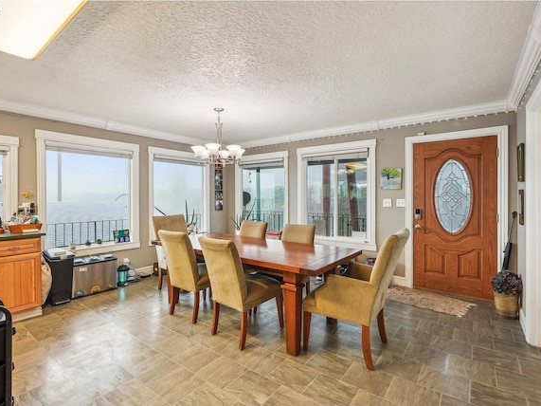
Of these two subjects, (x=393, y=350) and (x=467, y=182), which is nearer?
(x=393, y=350)

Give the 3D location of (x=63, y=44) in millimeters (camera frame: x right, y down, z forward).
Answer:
(-1530, -1169, 2065)

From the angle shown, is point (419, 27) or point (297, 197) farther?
point (297, 197)

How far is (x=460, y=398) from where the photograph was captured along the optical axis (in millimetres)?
1902

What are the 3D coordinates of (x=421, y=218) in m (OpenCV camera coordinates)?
(2.11, 0.22, 4.12)

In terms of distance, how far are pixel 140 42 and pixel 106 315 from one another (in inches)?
109

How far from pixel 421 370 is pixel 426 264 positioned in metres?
2.19

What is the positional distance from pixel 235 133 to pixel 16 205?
3237 mm

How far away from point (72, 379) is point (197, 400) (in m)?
0.96

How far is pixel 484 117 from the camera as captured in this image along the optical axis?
368cm

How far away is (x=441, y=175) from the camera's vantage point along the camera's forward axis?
3986 mm

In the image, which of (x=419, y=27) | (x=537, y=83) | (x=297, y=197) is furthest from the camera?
(x=297, y=197)

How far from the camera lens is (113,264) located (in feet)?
13.1

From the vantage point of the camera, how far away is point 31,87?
2.87 meters

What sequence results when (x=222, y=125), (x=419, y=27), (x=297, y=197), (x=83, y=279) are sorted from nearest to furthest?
(x=419, y=27)
(x=83, y=279)
(x=222, y=125)
(x=297, y=197)

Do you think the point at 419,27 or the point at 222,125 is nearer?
the point at 419,27

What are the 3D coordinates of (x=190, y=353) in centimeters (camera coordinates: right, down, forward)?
(-67, 127, 240)

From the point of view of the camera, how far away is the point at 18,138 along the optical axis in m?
3.41

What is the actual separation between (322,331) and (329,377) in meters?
0.72

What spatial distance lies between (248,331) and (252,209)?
3449 mm

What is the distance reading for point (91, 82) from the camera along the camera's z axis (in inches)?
108

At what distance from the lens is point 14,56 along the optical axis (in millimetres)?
2242

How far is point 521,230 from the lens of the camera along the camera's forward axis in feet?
9.81
